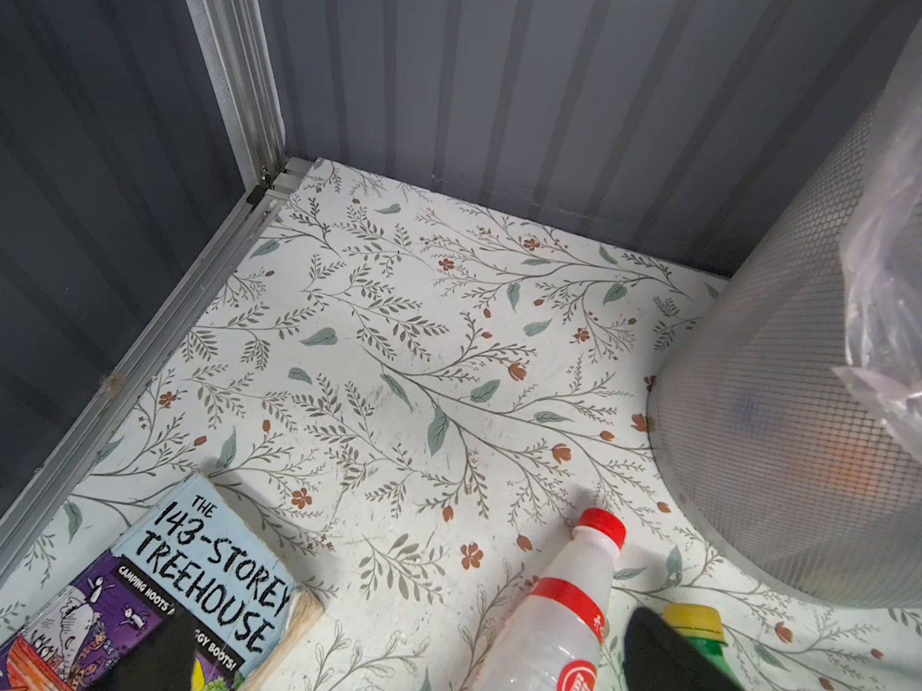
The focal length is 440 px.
Q: The book should sit in the middle of the final image. Adding canvas is not allowed, only trimming: which side, right or left?
1) left
2) right
A: 2)
Q: To close the horizontal gap between the book and the gripper by moving only the book, should it be shifted right or left?
1) right
2) left
A: 1)
